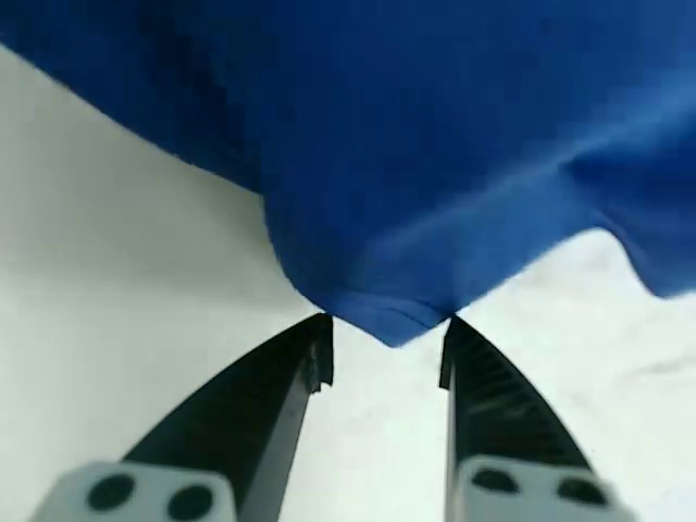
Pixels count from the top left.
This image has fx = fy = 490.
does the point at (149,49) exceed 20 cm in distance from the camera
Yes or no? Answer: No.
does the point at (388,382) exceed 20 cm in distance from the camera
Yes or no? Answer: No.
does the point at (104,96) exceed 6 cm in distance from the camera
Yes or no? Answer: Yes.
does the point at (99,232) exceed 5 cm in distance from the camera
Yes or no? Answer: Yes.
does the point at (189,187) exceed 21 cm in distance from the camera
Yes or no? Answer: No.
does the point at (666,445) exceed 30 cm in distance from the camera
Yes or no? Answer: No.
